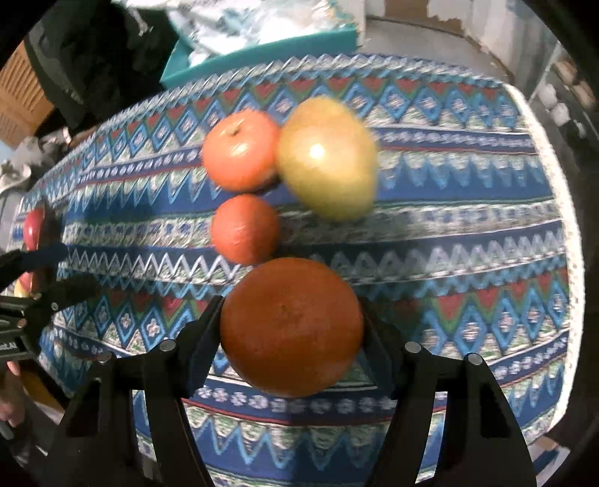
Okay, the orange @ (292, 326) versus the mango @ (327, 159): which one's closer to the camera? The orange
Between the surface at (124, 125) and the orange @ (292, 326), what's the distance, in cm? About 32.4 cm
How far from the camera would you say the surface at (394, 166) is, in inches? About 6.5 in
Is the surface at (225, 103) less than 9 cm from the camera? No
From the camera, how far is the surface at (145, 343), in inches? About 6.2 in
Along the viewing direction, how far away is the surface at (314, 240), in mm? About 164 mm
